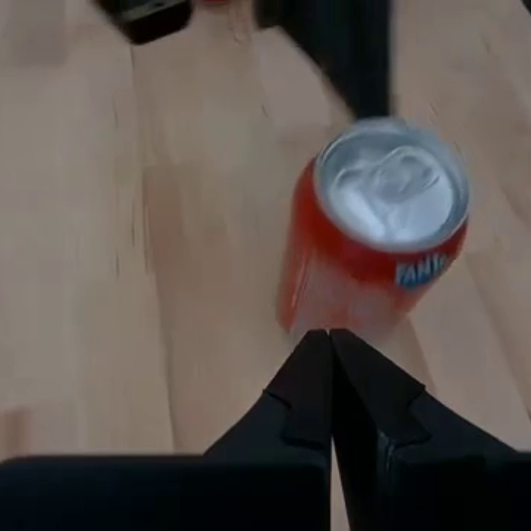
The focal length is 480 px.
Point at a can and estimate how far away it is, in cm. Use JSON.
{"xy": [381, 204], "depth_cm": 16.5}
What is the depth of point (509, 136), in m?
0.34
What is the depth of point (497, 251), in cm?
29.8
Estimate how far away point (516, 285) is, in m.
0.29
